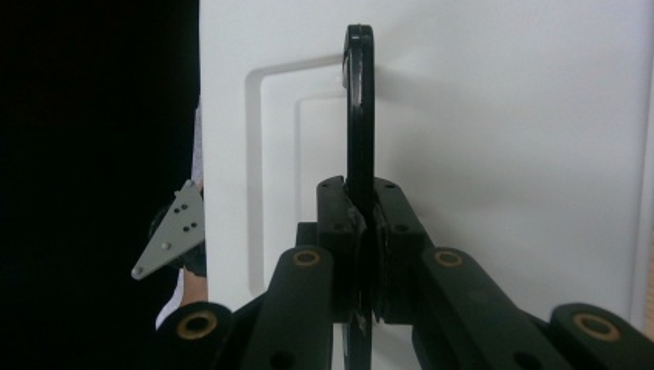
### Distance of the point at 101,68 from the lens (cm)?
82.5 centimeters

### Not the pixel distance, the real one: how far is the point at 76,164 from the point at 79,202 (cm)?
10.0 centimeters

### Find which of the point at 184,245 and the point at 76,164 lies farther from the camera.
the point at 76,164

